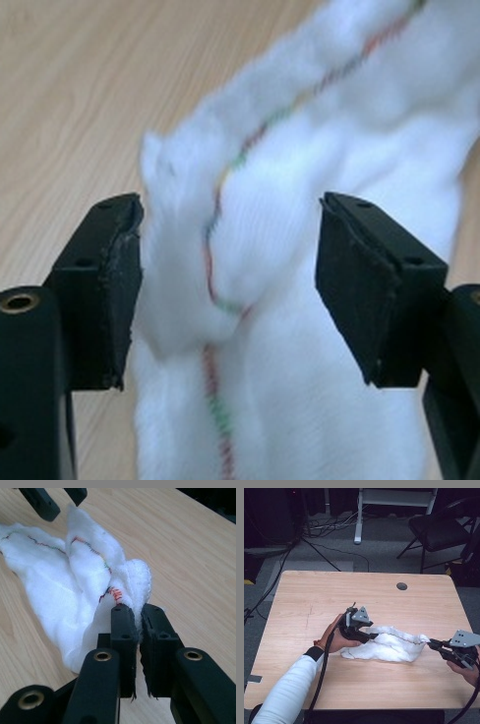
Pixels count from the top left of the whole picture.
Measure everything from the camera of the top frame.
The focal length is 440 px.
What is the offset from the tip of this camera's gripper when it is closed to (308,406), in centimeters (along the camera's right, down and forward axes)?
(2.4, 5.8, 4.6)

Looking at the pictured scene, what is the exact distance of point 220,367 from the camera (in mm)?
164

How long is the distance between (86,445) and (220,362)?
0.184ft

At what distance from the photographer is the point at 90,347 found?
77 mm

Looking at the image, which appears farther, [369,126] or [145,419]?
[369,126]

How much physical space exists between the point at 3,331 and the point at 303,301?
0.129 m

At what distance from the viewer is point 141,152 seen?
0.719ft

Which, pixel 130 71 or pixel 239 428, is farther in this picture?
pixel 130 71

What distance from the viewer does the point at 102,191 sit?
0.678 feet

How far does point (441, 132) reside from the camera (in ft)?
0.719

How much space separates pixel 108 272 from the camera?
0.076m

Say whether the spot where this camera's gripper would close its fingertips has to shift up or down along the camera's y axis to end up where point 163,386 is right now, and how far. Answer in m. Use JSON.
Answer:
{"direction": "down", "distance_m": 0.053}

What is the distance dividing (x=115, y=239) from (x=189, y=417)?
95 millimetres

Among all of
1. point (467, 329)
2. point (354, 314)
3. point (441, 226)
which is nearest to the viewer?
point (467, 329)

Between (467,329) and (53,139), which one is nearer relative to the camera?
(467,329)

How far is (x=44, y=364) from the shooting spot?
5.9 cm

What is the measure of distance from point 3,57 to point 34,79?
3.3 centimetres

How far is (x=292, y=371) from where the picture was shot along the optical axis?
0.539 ft

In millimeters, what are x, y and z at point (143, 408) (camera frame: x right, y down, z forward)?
(-36, 62, 157)

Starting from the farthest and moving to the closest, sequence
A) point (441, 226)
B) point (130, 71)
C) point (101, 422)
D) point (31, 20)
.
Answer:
point (31, 20), point (130, 71), point (441, 226), point (101, 422)

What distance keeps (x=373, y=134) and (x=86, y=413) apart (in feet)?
0.572

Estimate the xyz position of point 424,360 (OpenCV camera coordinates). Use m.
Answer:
(0.031, 0.020, 0.076)

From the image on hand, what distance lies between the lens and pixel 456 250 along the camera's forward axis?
0.647 ft

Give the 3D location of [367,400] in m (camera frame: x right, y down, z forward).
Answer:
(0.045, 0.058, 0.160)

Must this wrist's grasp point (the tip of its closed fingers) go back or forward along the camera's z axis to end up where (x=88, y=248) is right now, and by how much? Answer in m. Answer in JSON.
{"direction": "back", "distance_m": 0.031}

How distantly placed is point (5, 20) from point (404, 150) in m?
0.262

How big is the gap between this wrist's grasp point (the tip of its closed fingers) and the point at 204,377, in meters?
0.071
